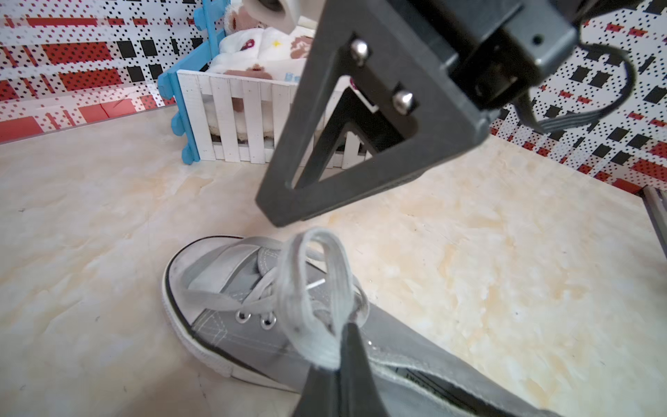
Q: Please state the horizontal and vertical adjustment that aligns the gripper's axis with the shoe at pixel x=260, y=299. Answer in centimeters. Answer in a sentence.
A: Aligning the claw with the shoe at pixel x=260, y=299 in the gripper's frame takes 4.8 cm to the left and 2.8 cm down.
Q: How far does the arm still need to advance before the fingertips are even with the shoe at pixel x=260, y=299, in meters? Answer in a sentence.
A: Along the tool axis, the shoe at pixel x=260, y=299 sits beyond the tool tip by 0.046 m.
